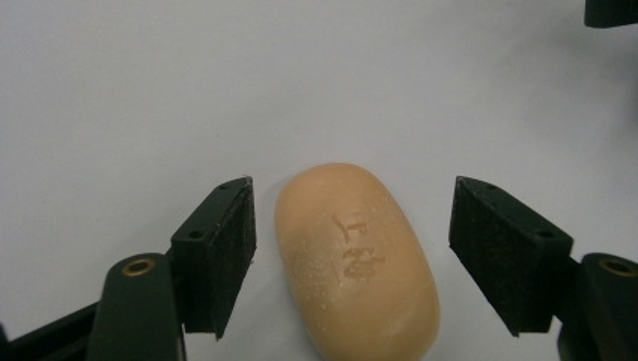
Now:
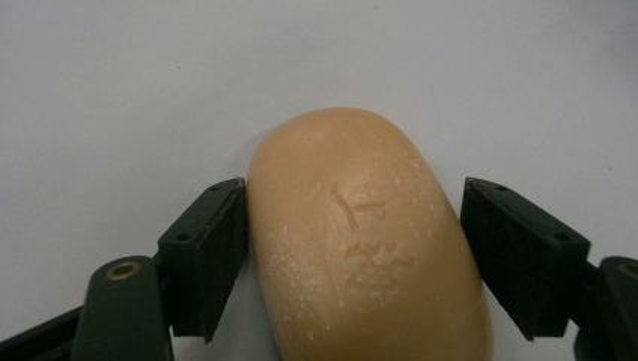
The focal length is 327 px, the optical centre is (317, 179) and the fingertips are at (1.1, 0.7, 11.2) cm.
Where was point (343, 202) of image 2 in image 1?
[339, 224]
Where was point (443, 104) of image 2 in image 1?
[406, 156]
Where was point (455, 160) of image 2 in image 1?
[415, 196]
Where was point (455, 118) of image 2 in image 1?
[414, 165]
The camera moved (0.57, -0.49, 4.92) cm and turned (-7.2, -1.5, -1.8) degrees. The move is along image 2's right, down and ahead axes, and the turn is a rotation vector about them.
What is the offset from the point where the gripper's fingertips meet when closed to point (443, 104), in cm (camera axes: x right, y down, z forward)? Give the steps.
In image 1: (406, 156)
Lens distortion: small
Corrected for the turn = (406, 156) rotated by (7.2, 1.5, 1.8) degrees = (418, 117)
Parallax in x = 418 - 443 = -25 px
Pixels from centre = 418 - 317 = 101 px
Depth = (focal length * move right - pixels from centre * move ahead) / parallax = (327 * 0.57 - 101 * 4.92) / (-25) = (186.39 - 496.92) / (-25) = -310.53 / (-25) = 12.4 cm
Right of the camera = (x - centre x) * depth / focal length = (443 - 317) * 12.4 / 327 = 4.8 cm
Down from the camera = (y - centre y) * depth / focal length = (104 - 179) * 12.4 / 327 = -2.8 cm
From the fingertips = (right, down, depth) - fingertips = (4.8, -2.8, 12.4) - (1.1, 0.7, 11.2) = (3.7, -3.5, 1.2) cm
Between the fingers? no
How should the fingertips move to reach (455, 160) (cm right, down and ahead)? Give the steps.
In image 1: (415, 196)
Lens distortion: small
Corrected for the turn = (415, 196) rotated by (7.2, 1.5, 1.8) degrees = (425, 158)
Parallax in x = 425 - 455 = -30 px
Pixels from centre = 425 - 317 = 108 px
Depth = (focal length * move right - pixels from centre * move ahead) / parallax = (327 * 0.57 - 108 * 4.92) / (-30) = (186.39 - 531.36) / (-30) = -344.97 / (-30) = 11.5 cm
Right of the camera = (x - centre x) * depth / focal length = (455 - 317) * 11.5 / 327 = 4.9 cm
Down from the camera = (y - centre y) * depth / focal length = (160 - 179) * 11.5 / 327 = -0.7 cm
From the fingertips = (right, down, depth) - fingertips = (4.9, -0.7, 11.5) - (1.1, 0.7, 11.2) = (3.8, -1.4, 0.3) cm
Between the fingers? maybe
